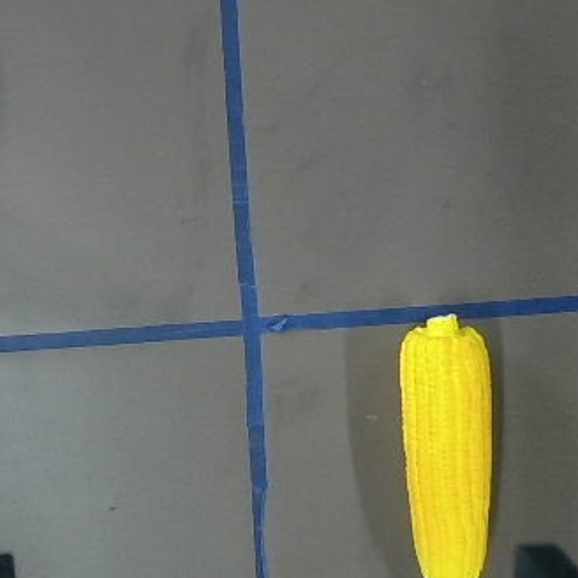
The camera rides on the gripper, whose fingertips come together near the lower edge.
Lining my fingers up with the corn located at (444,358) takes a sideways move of 123 millimetres to the right.
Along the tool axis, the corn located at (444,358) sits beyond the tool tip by 301 millimetres.
